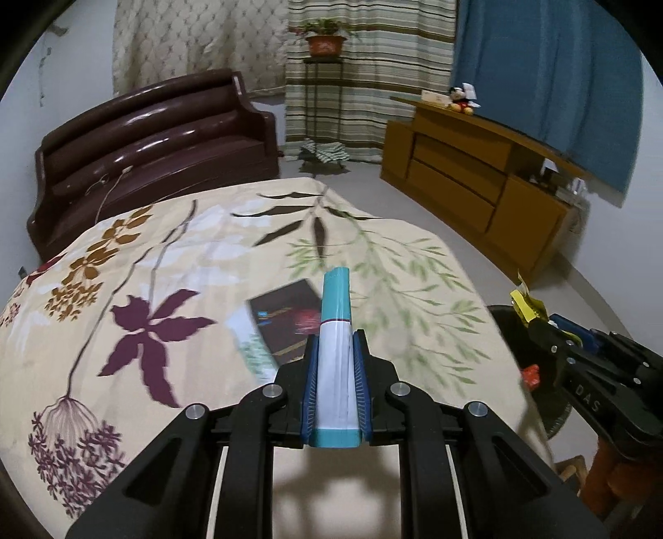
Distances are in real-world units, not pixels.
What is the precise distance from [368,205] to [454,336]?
146.5 cm

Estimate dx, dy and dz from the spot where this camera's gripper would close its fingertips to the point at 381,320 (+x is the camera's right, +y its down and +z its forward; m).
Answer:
(0.040, 0.001, 0.081)

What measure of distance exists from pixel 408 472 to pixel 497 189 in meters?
1.339

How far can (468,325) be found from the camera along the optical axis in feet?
0.666

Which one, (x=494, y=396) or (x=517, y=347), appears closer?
(x=494, y=396)

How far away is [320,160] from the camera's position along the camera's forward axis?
1.808 metres

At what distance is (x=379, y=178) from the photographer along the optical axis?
1.896m

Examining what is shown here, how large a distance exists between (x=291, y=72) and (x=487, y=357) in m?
2.404

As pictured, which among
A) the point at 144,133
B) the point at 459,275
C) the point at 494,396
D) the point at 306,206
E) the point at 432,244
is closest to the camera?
the point at 494,396

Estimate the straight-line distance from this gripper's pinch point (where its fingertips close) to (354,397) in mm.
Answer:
41

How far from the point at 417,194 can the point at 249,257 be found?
5.125 feet

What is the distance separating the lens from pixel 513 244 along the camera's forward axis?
104.1 centimetres

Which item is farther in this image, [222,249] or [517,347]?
[517,347]

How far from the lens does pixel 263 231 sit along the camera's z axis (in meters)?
0.310

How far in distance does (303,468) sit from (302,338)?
89mm

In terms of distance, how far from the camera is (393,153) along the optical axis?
1628 millimetres

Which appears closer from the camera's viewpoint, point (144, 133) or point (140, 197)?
point (140, 197)

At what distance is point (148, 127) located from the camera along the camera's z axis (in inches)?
50.13

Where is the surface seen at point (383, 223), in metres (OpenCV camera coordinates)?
(0.062, -0.072, 0.323)

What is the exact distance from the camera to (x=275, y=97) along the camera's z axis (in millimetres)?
1834

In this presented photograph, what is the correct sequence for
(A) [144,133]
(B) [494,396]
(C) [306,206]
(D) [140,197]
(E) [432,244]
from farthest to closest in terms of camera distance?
(A) [144,133], (D) [140,197], (C) [306,206], (E) [432,244], (B) [494,396]

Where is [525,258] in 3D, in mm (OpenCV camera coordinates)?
(935, -97, 996)

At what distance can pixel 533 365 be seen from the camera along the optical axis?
33.1cm

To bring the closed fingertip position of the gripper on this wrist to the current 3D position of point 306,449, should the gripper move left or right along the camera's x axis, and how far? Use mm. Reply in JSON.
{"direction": "left", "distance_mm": 18}

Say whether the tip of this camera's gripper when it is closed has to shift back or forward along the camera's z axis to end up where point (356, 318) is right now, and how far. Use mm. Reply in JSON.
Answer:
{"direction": "forward", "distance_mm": 83}

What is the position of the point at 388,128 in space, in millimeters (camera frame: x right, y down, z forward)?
(374, -1067, 1556)

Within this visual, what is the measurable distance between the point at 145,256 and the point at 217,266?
11.5 cm
